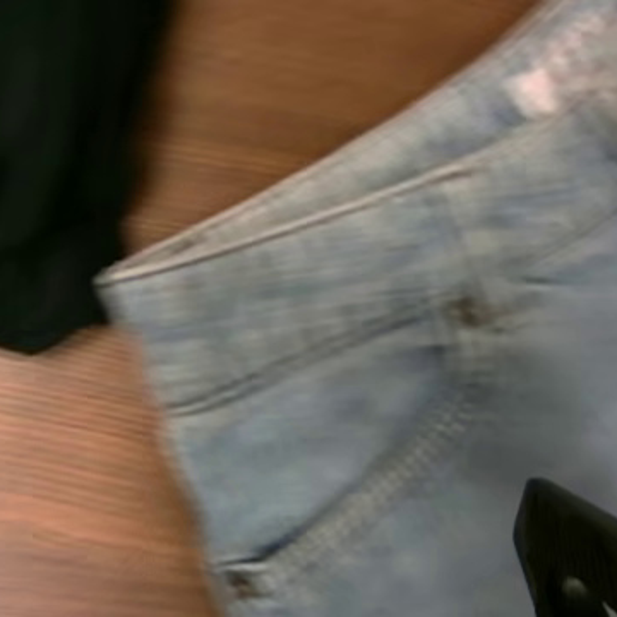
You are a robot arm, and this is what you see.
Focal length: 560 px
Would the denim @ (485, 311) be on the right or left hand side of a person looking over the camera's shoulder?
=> right
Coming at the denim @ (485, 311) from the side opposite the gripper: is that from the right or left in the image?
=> right
